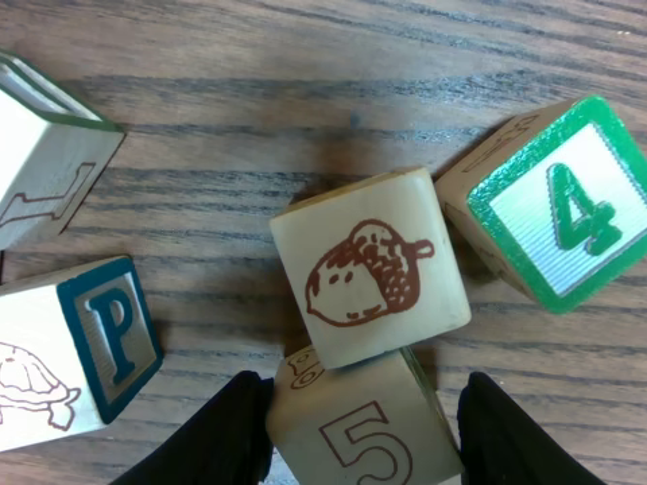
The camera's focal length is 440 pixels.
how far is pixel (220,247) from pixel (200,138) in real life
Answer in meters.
approximately 0.026 meters
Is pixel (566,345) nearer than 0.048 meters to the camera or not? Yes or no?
no
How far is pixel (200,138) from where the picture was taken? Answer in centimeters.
approximately 10.5 centimeters
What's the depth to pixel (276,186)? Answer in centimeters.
approximately 10.6 centimeters
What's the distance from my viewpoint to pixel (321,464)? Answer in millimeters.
approximately 84 millimeters
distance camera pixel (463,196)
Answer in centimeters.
approximately 7.7 centimeters
